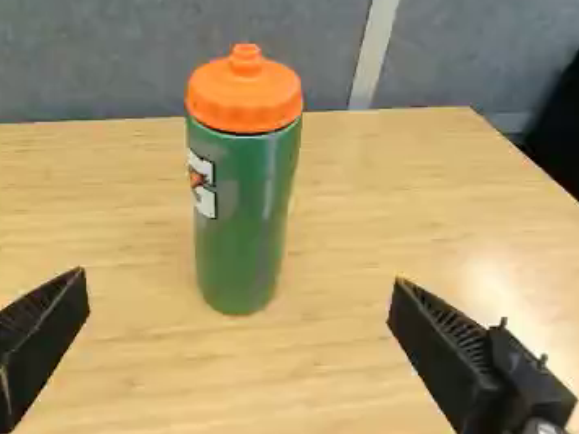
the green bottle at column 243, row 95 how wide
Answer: 6.6cm
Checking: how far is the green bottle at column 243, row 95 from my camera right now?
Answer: 20.4cm
